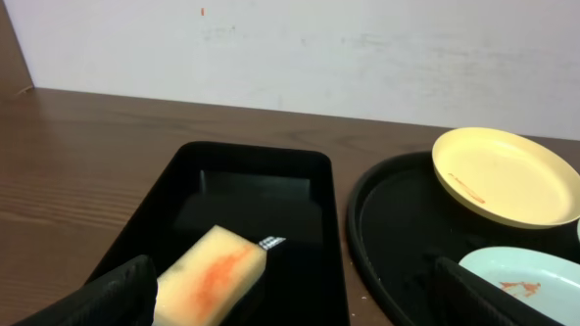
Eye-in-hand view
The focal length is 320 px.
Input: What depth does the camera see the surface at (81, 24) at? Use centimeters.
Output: The surface at (81, 24) sits about 55.5 centimeters away.
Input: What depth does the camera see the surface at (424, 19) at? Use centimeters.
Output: The surface at (424, 19) sits about 48.8 centimeters away.
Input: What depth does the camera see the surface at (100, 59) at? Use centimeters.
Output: The surface at (100, 59) sits about 58.4 centimeters away.
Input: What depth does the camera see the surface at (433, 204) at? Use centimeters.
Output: The surface at (433, 204) sits about 39.6 centimeters away.
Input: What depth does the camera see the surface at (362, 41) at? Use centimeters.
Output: The surface at (362, 41) sits about 51.3 centimeters away.
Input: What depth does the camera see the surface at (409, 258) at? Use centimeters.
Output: The surface at (409, 258) sits about 31.8 centimeters away.
